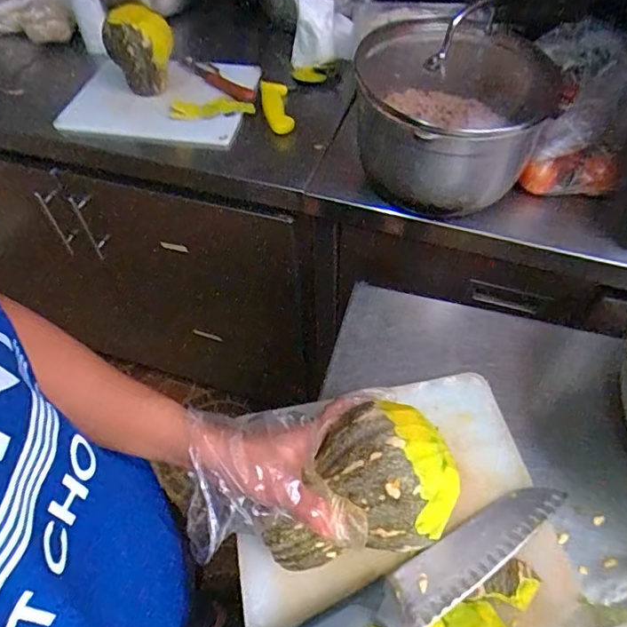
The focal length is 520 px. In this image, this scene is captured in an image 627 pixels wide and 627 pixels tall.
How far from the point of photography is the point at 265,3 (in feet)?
2.906

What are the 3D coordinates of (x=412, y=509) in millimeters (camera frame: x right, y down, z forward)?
(66, 131, 346)

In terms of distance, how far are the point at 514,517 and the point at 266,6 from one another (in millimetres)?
867

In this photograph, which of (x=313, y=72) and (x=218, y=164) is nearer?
(x=218, y=164)

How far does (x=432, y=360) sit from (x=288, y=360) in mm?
431

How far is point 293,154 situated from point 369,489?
523mm

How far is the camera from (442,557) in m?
0.407

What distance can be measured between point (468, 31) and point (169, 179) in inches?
17.71

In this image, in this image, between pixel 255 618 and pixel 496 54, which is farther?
pixel 496 54

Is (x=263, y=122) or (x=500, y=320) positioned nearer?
(x=500, y=320)

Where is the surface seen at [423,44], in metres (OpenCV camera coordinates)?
(0.139, -0.341, 0.654)

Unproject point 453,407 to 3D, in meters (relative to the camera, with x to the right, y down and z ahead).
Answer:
(0.132, 0.088, 0.488)

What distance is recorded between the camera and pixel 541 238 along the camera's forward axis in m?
0.638

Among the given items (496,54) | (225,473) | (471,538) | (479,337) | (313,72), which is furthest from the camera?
(313,72)

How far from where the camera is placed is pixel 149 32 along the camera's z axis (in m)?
0.728

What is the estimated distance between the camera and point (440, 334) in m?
0.561

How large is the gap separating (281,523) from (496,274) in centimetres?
47.1

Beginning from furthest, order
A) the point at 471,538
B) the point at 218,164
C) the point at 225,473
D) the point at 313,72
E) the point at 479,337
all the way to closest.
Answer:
the point at 313,72
the point at 218,164
the point at 479,337
the point at 471,538
the point at 225,473

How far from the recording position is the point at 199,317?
3.119ft

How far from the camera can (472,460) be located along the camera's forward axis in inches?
18.14

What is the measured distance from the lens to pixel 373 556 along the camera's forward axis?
406 millimetres

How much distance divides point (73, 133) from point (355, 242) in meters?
0.457

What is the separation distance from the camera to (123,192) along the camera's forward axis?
803 mm
